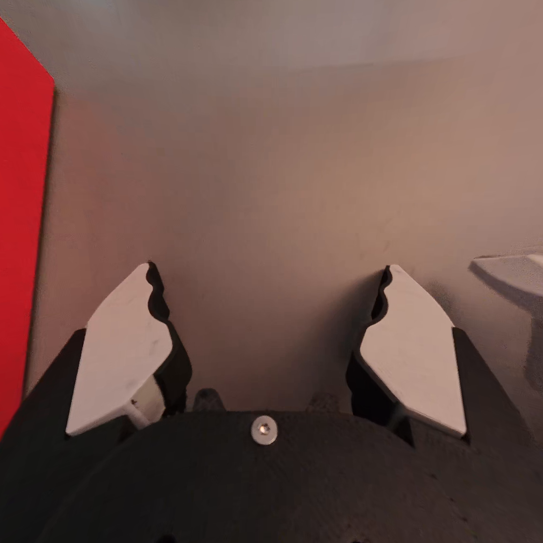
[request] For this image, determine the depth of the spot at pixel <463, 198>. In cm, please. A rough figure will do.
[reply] 14
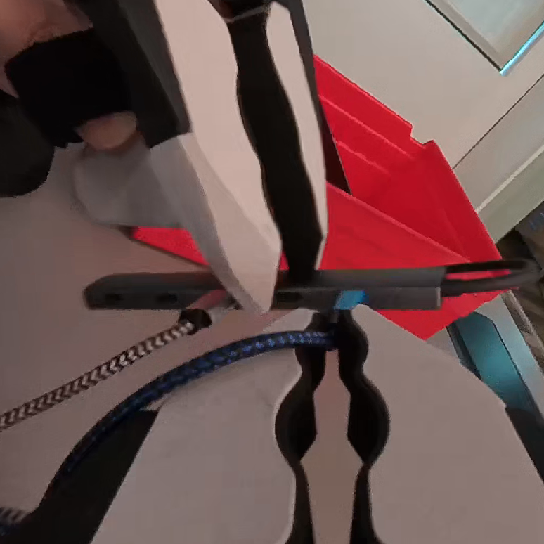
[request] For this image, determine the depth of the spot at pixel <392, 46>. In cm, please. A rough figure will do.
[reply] 310
